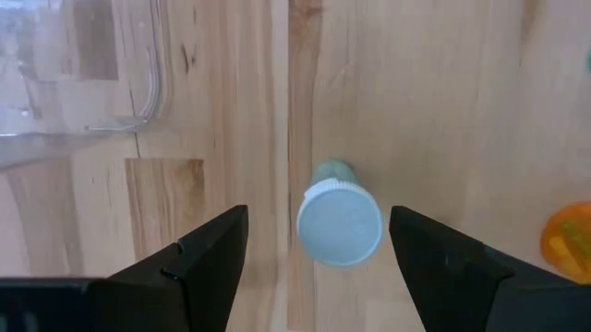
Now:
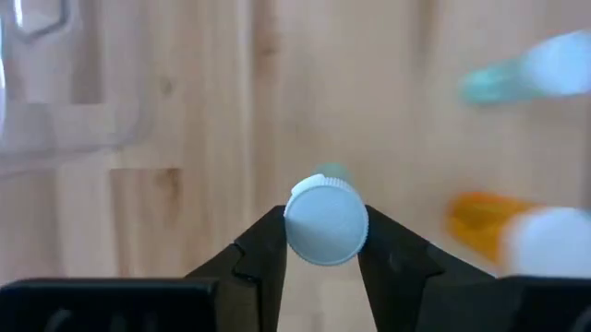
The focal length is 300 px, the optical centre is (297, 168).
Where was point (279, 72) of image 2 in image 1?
[325, 40]
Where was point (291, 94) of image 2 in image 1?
[339, 69]
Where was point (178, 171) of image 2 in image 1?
[201, 163]
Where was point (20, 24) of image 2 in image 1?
out of view
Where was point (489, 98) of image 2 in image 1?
out of view
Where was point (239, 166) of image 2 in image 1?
[272, 159]
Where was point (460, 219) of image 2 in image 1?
[564, 242]
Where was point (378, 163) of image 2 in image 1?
[450, 162]
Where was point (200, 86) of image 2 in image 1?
[226, 59]
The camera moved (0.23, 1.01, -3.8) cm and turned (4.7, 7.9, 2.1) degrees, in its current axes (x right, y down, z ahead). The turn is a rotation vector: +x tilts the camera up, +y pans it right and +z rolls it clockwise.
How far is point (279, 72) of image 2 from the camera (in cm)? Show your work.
In image 1: (325, 40)
Lens distortion: small
Corrected for the turn = (325, 40) rotated by (-4.7, -7.9, -2.1) degrees = (279, 68)
Shift in y = 68 - 72 = -4 px, too small to triangulate
Depth by eye ≈ 18.3 cm
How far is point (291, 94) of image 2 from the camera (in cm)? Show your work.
In image 1: (339, 69)
Lens distortion: small
Corrected for the turn = (339, 69) rotated by (-4.7, -7.9, -2.1) degrees = (294, 96)
Shift in x = 294 - 291 = 3 px, too small to triangulate
Depth by eye ≈ 18.5 cm
